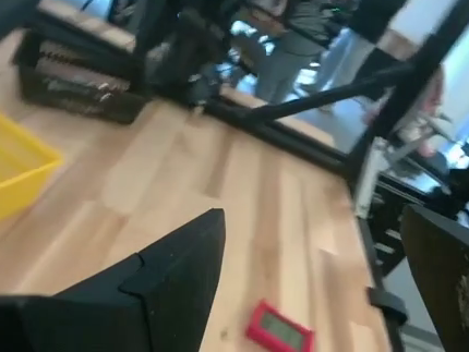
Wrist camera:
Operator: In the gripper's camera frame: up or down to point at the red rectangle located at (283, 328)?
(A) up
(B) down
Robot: B
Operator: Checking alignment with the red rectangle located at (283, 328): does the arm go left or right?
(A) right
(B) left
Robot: B
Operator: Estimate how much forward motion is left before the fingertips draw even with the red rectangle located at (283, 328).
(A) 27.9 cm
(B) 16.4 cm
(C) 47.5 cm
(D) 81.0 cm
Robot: B
